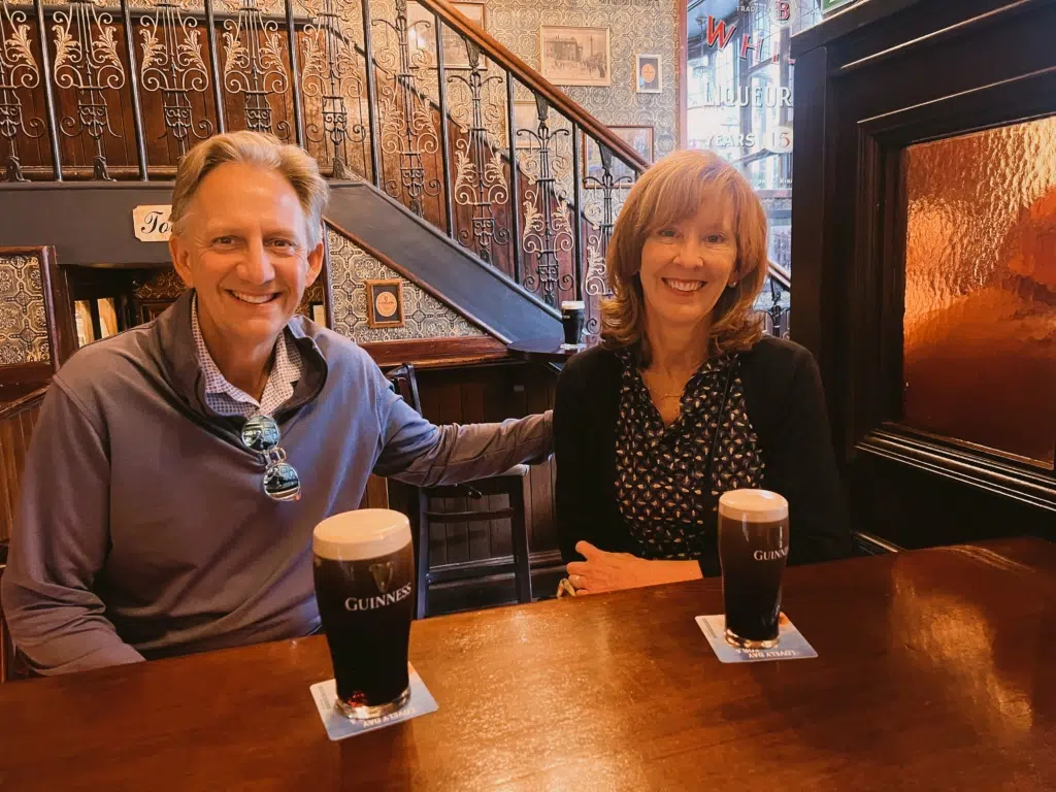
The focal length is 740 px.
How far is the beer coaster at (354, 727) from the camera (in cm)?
77.4
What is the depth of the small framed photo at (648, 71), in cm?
645.7
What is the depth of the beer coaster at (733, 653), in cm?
87.7
